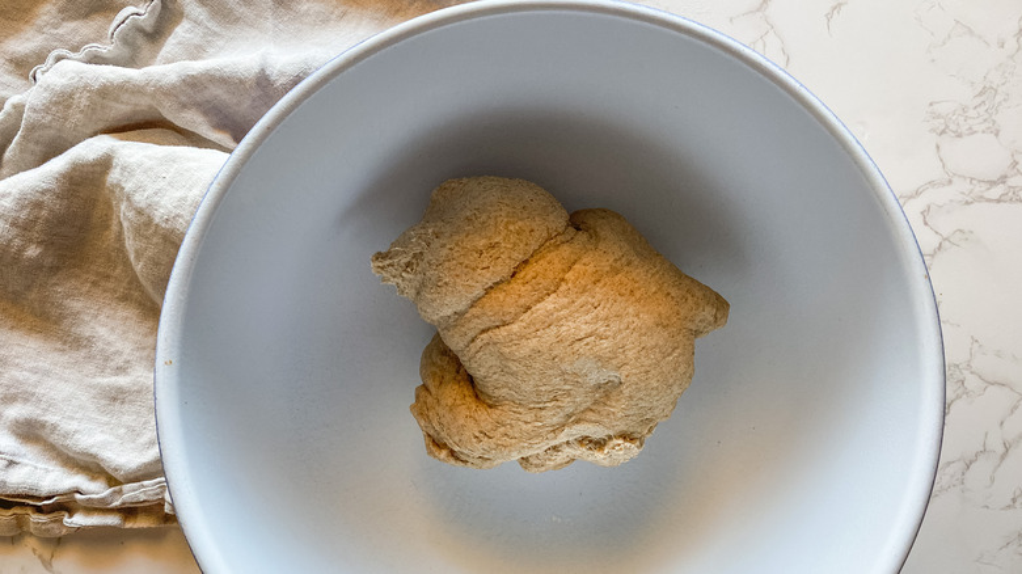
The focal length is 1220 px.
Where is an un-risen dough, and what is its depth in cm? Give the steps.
Location: (543, 326)
Endpoints: (396, 240), (674, 405)
Size in the image = √((674 − 396)² + (405 − 240)²) = 323 px
Real size ≈ 13.0 cm
Depth = focal length × real size / size in the image = 1220 × 13.0 / 323 = 49.1 cm
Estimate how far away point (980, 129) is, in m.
0.532
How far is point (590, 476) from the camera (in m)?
0.549
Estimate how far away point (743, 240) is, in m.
0.513
